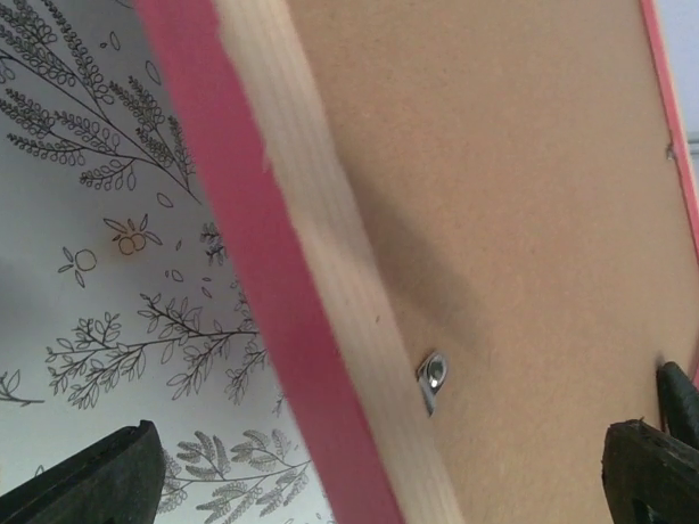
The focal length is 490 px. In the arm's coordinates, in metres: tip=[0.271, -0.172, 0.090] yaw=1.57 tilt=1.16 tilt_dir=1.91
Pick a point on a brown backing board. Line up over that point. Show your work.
Brown backing board: at (524, 205)
Where the gripper would land: (380, 450)
Error right in the picture ≈ 0.078 m
Error up in the picture ≈ 0.047 m
Picture right, in the arm's axes = (cos(yaw), sin(yaw)) = (cos(1.57), sin(1.57)) = (0.001, 1.000)
Picture up, in the arm's axes = (-sin(yaw), cos(yaw)) = (-1.000, 0.001)
Move = error right · picture right + error up · picture up = 0.078 · (0.001, 1.000) + 0.047 · (-1.000, 0.001) = (-0.047, 0.078) m
Target = tip + move = (0.271, -0.172) + (-0.047, 0.078) = (0.224, -0.094) m
Length of the move = √((-0.047)² + 0.078²) = 0.091 m
Lined up before moving (within 0.02 m)? 0.091 ≥ 0.02, so no
